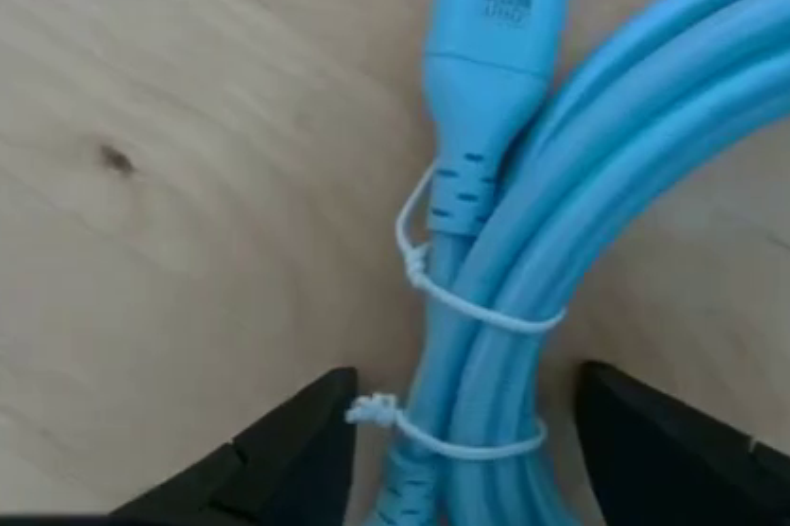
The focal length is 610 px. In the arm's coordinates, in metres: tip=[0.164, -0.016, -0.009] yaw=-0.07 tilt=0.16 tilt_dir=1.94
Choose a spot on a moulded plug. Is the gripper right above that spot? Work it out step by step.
Moulded plug: pixel (486, 16)
Where the gripper would land: (463, 388)
Offset right in the image: about 0.001 m
Offset up in the image: about 0.059 m
Image right, in the arm's axes = (cos(yaw), sin(yaw)) = (cos(-0.07), sin(-0.07)) = (0.998, -0.070)
Image up, in the arm's axes = (-sin(yaw), cos(yaw)) = (0.070, 0.998)
Move = offset right * image right + offset up * image up = 0.001 * (0.998, -0.070) + 0.059 * (0.070, 0.998) = (0.005, 0.059) m
New position = tip + move = (0.164, -0.016) + (0.005, 0.059) = (0.169, 0.043) m
Length of the move = sqrt(0.005^2 + 0.059^2) = 0.059 m
Lined up (within 0.02 m)? 0.059 >= 0.02, so no
